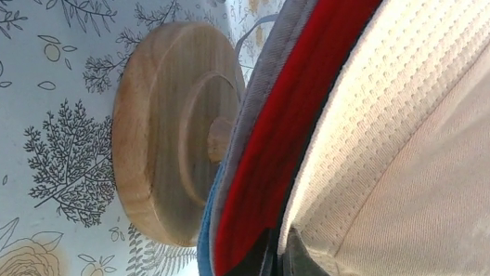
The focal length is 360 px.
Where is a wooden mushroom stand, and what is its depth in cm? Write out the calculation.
Position in the image: (176, 98)
Endpoints: (142, 232), (198, 23)
Size in the image = sqrt((198 - 142)**2 + (232 - 23)**2) = 216 px
Physical size ~ 13.2 cm
Depth = focal length * physical size / size in the image = 360 * 13.2 / 216 = 22.0 cm
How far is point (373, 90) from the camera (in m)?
0.148
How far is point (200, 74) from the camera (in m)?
0.225
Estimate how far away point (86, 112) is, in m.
0.173
